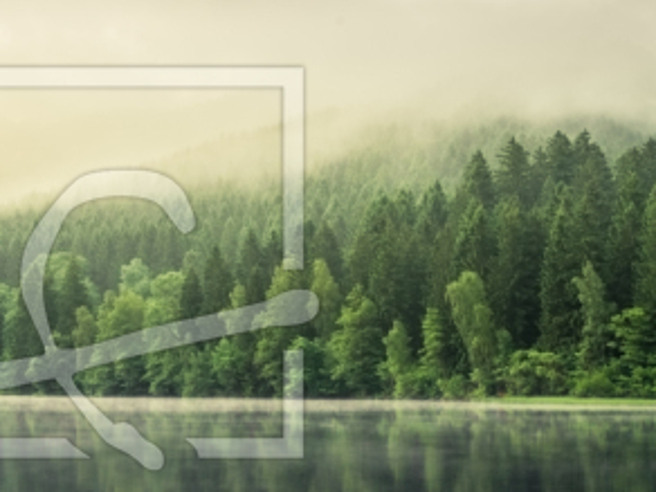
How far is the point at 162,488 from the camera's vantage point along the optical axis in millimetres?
41120

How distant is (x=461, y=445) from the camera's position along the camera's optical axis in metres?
62.4

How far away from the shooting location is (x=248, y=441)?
67818 millimetres

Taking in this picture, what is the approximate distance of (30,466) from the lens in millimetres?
50103

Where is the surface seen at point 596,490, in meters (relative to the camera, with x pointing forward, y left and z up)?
(40.53, -7.45, -6.92)

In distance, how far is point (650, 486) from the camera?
42.2m

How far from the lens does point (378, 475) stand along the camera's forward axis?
4598 centimetres

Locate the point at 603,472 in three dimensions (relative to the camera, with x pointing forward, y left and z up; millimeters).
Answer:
(46872, -8824, -7405)

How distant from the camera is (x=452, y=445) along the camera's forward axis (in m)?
62.4

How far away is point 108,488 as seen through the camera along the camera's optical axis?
135ft

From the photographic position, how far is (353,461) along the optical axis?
52.4m

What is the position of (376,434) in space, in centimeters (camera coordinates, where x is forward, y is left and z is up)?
(7268, -244, -975)
